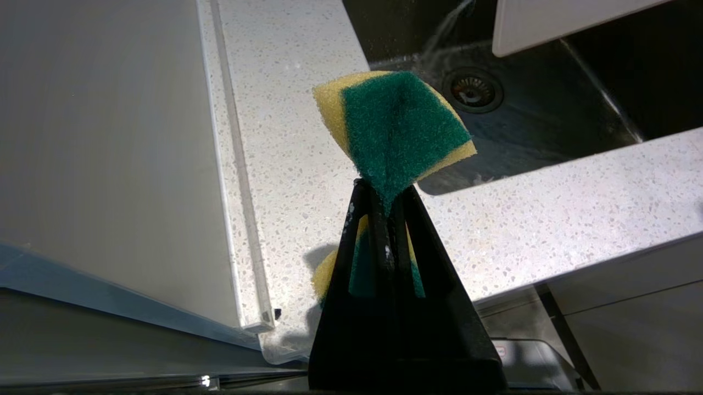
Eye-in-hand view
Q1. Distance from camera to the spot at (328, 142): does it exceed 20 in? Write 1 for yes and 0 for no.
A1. 0

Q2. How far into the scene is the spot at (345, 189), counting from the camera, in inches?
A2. about 13.2 in

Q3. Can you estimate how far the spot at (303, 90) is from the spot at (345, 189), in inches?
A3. about 5.2 in

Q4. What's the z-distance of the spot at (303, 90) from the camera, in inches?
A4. about 15.4 in

